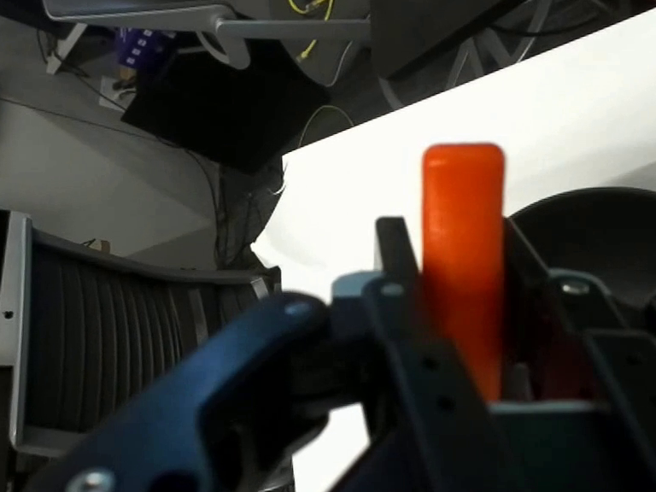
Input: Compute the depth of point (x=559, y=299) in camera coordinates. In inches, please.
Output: Around 4.7 in.
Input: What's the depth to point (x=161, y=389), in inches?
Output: Around 3.8 in.
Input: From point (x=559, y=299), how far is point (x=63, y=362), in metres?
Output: Around 1.270 m.
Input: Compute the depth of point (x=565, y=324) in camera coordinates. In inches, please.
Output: Around 4.2 in.
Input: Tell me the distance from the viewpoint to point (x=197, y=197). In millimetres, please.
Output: Around 2927 mm.
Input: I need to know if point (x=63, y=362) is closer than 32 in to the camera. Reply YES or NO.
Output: NO.
